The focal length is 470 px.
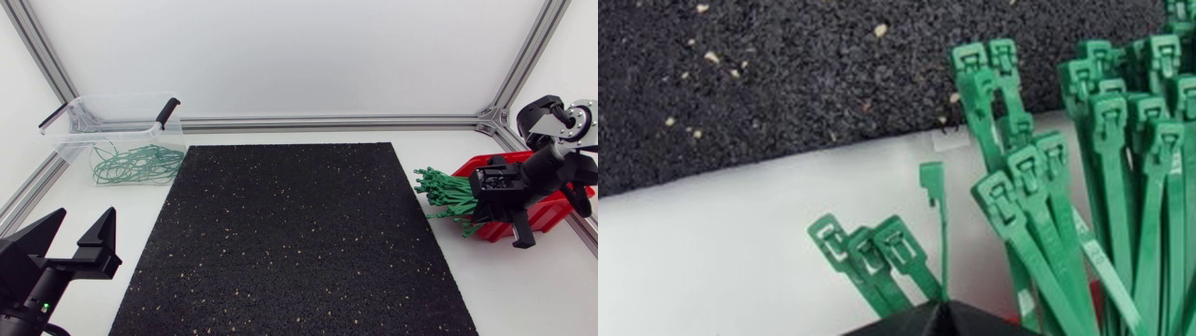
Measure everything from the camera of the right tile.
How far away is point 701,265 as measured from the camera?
0.175 metres

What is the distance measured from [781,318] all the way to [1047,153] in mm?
132

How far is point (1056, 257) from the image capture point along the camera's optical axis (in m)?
0.101

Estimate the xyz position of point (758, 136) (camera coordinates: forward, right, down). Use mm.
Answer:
(167, -51, -12)

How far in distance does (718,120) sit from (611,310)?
0.330ft

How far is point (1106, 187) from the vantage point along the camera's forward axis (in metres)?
0.104

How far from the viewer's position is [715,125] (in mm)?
165

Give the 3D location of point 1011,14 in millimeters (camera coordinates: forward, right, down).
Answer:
(172, 43, -60)

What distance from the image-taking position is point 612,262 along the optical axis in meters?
0.171

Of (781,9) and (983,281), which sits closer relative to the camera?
(781,9)

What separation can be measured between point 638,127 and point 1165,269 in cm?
18.7

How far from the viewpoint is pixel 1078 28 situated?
6.86 inches

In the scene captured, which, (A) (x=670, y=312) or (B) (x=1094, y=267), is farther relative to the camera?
(A) (x=670, y=312)

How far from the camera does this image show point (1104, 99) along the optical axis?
96 mm

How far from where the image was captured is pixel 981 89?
101 mm

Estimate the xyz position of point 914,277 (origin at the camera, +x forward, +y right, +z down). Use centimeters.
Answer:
(11.1, 0.4, 2.7)

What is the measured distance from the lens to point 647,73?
0.162 meters

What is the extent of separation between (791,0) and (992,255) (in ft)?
0.419

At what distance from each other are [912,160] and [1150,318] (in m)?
0.103

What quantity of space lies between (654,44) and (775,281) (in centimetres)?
10.6

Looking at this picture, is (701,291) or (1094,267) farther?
(701,291)
